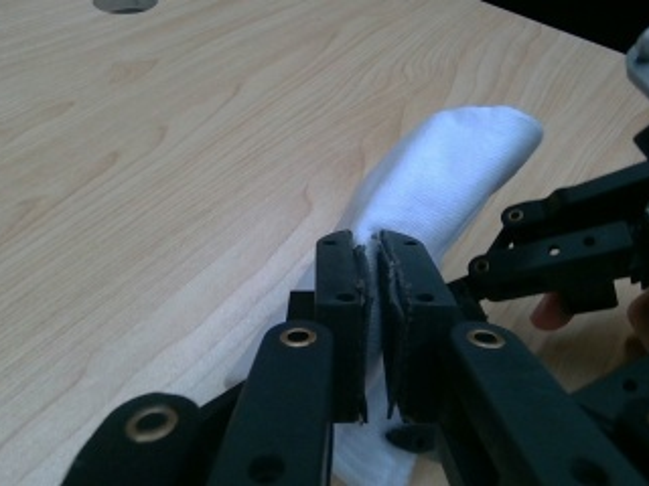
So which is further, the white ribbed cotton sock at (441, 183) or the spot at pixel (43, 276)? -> the spot at pixel (43, 276)
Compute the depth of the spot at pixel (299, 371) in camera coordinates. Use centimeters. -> 6.4 cm
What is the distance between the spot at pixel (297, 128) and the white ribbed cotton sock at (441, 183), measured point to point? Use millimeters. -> 152 mm
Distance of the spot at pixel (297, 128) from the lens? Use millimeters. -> 274 mm
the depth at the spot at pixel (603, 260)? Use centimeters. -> 13.5 cm
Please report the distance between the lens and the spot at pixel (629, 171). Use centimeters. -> 13.3 cm
